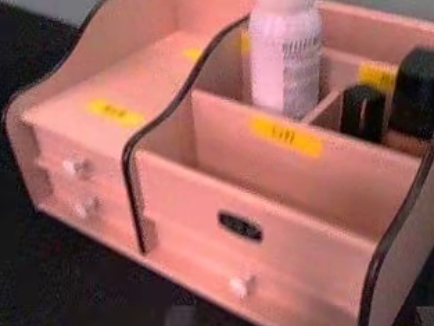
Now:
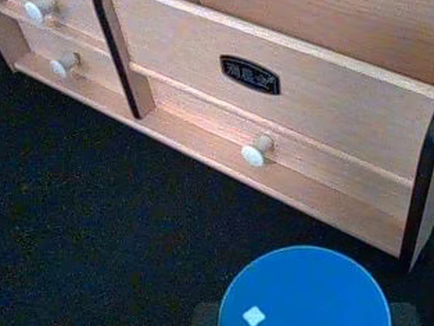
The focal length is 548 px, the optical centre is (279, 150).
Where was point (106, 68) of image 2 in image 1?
[121, 213]
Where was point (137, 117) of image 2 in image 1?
[143, 252]
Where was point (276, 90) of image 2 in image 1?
[259, 238]
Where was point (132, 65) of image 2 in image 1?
[145, 213]
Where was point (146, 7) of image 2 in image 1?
[163, 172]
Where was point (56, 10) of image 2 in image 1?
[85, 166]
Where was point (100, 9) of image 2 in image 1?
[127, 171]
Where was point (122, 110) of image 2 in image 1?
[131, 245]
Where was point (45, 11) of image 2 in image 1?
[77, 168]
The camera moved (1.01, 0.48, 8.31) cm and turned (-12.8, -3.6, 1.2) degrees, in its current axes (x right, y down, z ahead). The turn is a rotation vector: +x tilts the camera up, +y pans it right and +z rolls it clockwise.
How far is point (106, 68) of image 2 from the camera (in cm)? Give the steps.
Match in image 1: (121, 213)
Lens distortion: small
With the camera's turn undone = (121, 213) rotated by (12.8, 3.6, -1.2) degrees = (158, 93)
Parallax in x = 158 - 106 = 52 px
Pixels from centre = 158 - 279 = -121 px
Depth = (focal length * move right - pixels from centre * move ahead) / parallax = (548 * 1.01 - (-121) * 8.31) / 52 = (553.48 - (-1005.51)) / 52 = 1558.99 / 52 = 30.0 cm
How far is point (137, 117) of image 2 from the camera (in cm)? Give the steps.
Match in image 1: (143, 252)
Lens distortion: small
With the camera's turn undone = (143, 252) rotated by (12.8, 3.6, -1.2) degrees = (182, 130)
Parallax in x = 182 - 137 = 45 px
Pixels from centre = 182 - 279 = -97 px
Depth = (focal length * move right - pixels from centre * move ahead) / parallax = (548 * 1.01 - (-97) * 8.31) / 45 = (553.48 - (-806.07)) / 45 = 1359.55 / 45 = 30.2 cm
